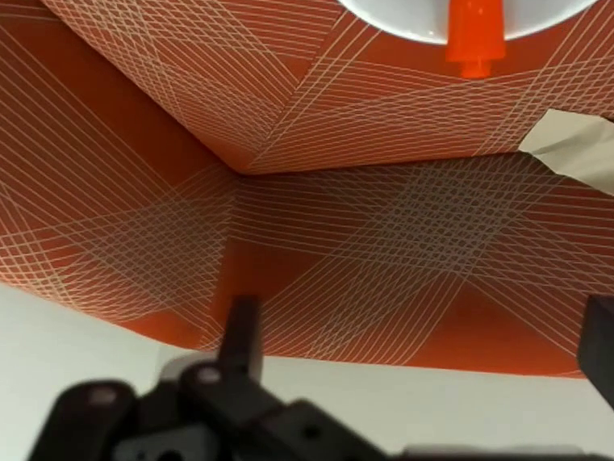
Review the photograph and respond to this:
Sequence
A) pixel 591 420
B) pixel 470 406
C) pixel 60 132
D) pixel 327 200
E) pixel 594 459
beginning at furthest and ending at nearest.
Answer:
1. pixel 327 200
2. pixel 470 406
3. pixel 591 420
4. pixel 60 132
5. pixel 594 459

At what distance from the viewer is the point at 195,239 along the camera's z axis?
3.605 ft

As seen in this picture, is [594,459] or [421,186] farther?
[421,186]

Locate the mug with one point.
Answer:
(380, 7)

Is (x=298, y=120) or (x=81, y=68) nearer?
(x=81, y=68)

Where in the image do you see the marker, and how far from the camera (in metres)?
[475,18], 0.214 metres

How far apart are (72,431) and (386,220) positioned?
95.6 cm

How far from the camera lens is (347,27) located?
0.754 m

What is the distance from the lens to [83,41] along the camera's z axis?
2.768ft

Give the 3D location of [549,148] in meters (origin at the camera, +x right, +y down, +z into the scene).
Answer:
(0.374, -0.127, 0.921)

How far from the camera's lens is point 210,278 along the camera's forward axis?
1.149 metres

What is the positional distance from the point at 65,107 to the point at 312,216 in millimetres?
462

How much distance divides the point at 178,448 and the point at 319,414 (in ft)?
0.111

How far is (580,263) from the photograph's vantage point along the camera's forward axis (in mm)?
887

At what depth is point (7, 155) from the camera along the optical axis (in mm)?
764

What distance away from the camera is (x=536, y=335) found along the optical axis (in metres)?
0.892

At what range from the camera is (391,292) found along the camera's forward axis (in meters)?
1.000

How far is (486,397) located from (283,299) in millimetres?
390

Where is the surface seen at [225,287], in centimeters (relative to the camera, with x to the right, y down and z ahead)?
(-15.9, 11.1, 115.2)
